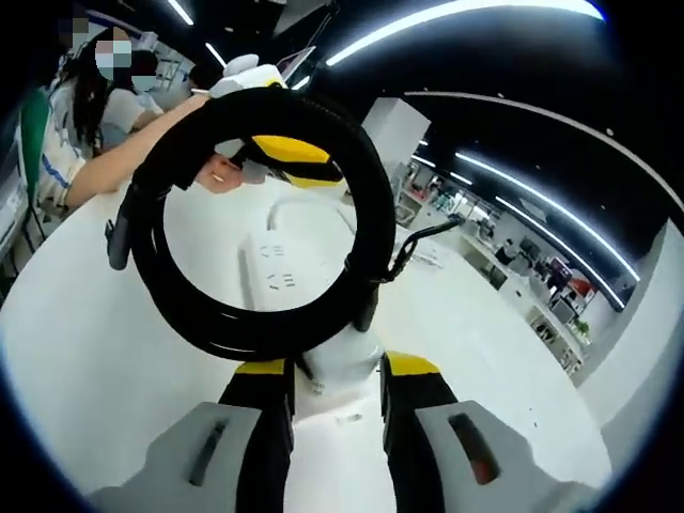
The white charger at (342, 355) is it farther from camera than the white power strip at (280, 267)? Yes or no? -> no
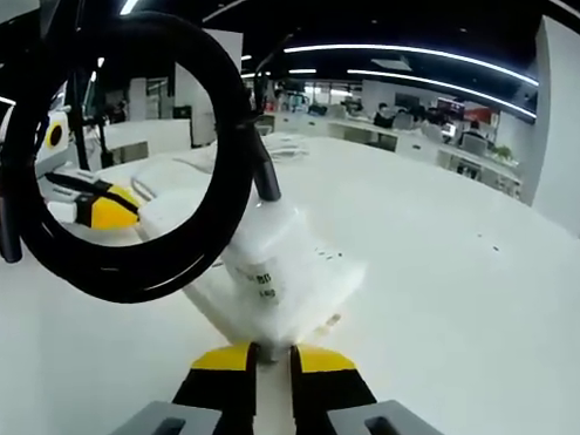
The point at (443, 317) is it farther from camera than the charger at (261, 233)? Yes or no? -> yes
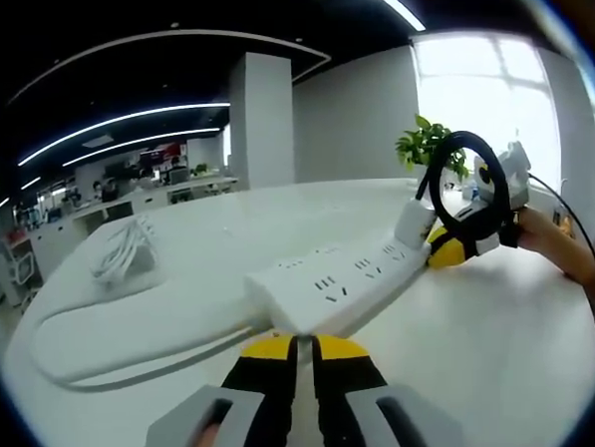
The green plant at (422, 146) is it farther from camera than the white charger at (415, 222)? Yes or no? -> yes
